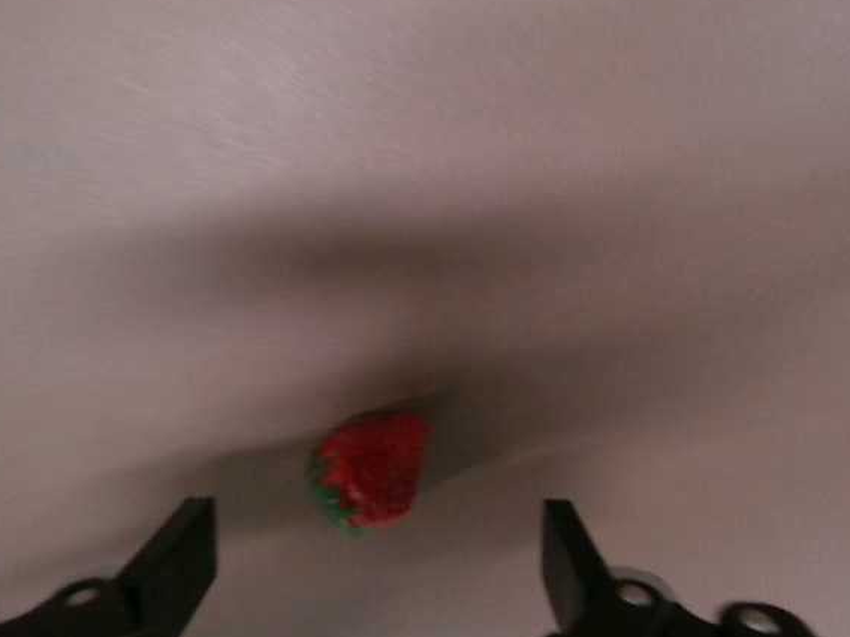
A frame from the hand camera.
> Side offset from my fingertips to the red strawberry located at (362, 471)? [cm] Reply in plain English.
Just about 0.4 centimetres to the left.
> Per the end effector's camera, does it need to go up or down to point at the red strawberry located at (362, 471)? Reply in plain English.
Shift up, then it points at the red strawberry located at (362, 471).
